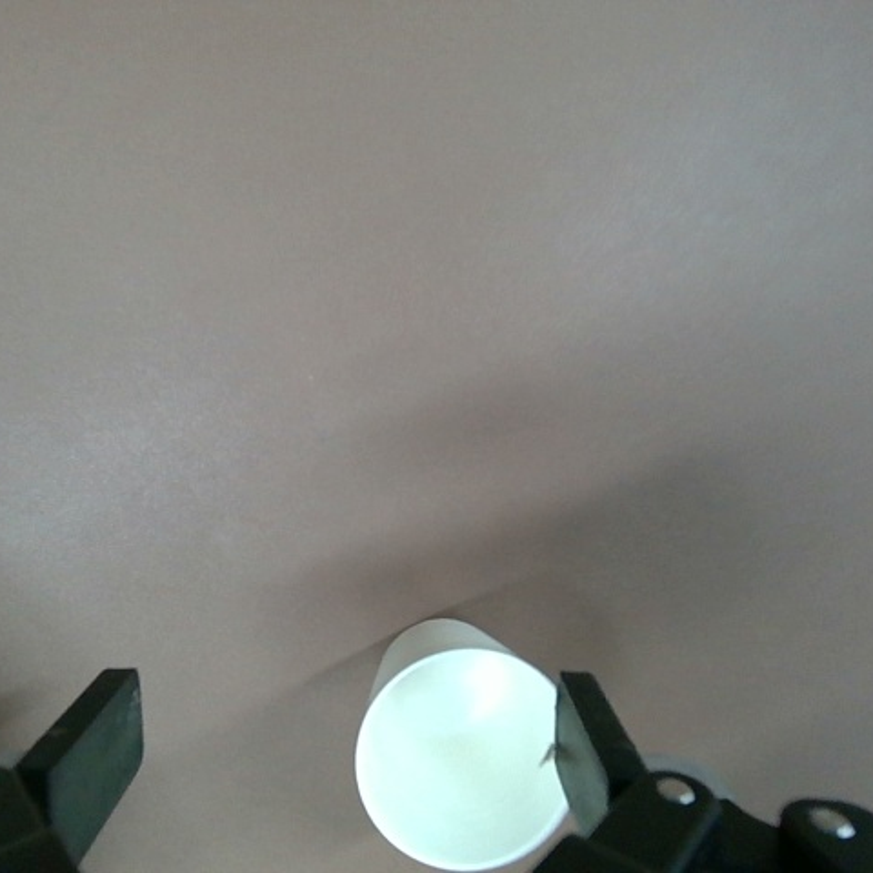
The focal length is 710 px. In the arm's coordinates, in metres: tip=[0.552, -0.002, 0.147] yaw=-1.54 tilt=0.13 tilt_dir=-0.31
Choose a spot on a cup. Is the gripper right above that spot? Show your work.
Cup: pixel (430, 804)
Where the gripper would land: (356, 593)
Offset right in the image ≈ 0.026 m
Offset up in the image ≈ -0.067 m
Image right, in the arm's axes = (cos(yaw), sin(yaw)) = (cos(-1.54), sin(-1.54)) = (0.031, -1.000)
Image up, in the arm's axes = (-sin(yaw), cos(yaw)) = (1.000, 0.031)
Move = offset right × image right + offset up × image up = 0.026 × (0.031, -1.000) + (-0.067) × (1.000, 0.031) = (-0.066, -0.028) m
Target = tip + move = (0.552, -0.002) + (-0.066, -0.028) = (0.486, -0.030) m
Length of the move = √((-0.066)² + (-0.028)²) = 0.072 m
Lined up (within 0.02 m)? 0.072 ≥ 0.02, so no
